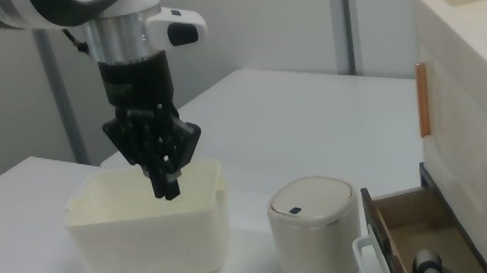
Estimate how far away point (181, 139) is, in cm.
86.2
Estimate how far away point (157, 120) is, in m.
0.87
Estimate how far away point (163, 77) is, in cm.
84.9
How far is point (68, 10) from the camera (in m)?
0.71
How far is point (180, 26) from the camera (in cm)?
81.9
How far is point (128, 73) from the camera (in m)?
0.82
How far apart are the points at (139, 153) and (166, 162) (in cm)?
3.4
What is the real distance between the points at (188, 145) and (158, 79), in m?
0.08
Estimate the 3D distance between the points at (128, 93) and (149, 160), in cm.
10.7
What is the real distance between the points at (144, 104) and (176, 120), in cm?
4.1
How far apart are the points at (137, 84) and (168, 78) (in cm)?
4.3
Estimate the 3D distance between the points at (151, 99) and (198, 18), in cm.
10.3
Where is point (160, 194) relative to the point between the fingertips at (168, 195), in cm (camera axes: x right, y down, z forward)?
-1.0, -0.1, -0.3
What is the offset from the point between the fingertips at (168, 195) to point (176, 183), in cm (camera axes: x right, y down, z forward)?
1.3, -1.4, -2.1
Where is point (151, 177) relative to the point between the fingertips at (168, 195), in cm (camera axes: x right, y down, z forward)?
-1.7, -2.2, -1.9
